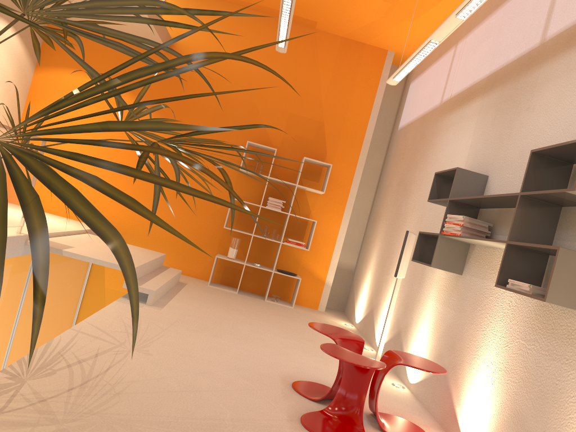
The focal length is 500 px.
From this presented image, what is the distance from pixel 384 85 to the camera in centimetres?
714

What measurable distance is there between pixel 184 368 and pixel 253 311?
250 centimetres

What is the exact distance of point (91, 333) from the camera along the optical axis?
345 centimetres

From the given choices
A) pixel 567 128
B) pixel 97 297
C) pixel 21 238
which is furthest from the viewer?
pixel 97 297

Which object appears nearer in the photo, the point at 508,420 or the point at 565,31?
the point at 508,420

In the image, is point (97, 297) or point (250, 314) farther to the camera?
point (97, 297)

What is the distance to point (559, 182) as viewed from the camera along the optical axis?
278 cm

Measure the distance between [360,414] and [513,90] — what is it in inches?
103

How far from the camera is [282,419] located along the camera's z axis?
2.85 meters

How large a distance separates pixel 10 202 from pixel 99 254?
0.99 meters

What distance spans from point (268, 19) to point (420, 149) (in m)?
2.97

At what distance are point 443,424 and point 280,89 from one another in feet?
16.3

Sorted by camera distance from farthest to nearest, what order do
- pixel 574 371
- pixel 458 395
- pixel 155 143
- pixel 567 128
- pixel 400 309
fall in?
pixel 400 309
pixel 458 395
pixel 567 128
pixel 574 371
pixel 155 143

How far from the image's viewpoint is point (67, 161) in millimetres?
6878

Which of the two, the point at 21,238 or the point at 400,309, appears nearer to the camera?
the point at 21,238

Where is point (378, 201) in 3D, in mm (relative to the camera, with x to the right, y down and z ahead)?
(1303, -215, 7200)

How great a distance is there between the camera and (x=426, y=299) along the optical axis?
4.38 m

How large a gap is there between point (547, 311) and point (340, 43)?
5375mm

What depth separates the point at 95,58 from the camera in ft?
22.6

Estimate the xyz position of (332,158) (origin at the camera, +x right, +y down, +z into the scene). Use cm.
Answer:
(64, -81, 710)

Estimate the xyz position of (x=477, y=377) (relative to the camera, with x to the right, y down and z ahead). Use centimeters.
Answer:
(121, 103, 318)

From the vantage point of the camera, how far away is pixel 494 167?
376 cm

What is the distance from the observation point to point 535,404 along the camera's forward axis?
2554 mm
